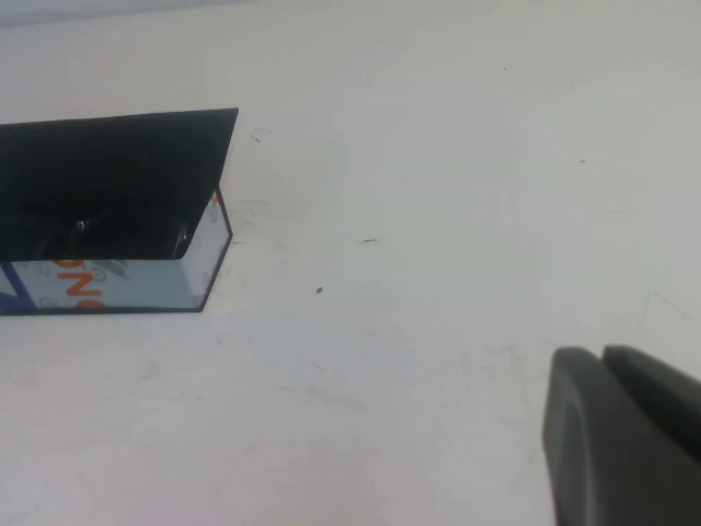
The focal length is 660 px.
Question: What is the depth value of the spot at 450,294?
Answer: 34.0 centimeters

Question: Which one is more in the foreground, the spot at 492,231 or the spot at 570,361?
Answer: the spot at 570,361

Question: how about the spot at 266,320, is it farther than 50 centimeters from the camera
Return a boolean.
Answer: false

